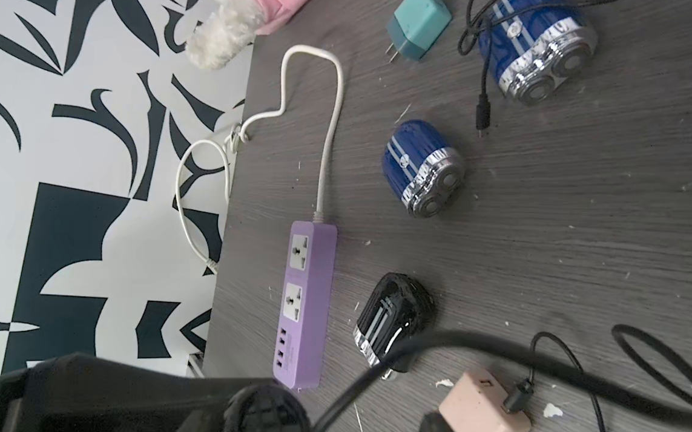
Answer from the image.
Q1. Depth reading at the purple power strip at (305, 304), in cm? Just the number.
A1. 41.8

Q2. What is the distance between the camera and the pink adapter at (485, 425), in cm? Just the number.
A2. 24.7

Q3. So how far away from us is pixel (477, 3) in this picture, in cm? Just the number.
A3. 32.6

Q4. Is it the case that pixel (659, 233) is closer to the camera than pixel (467, 198)? (Y/N)
A4. Y

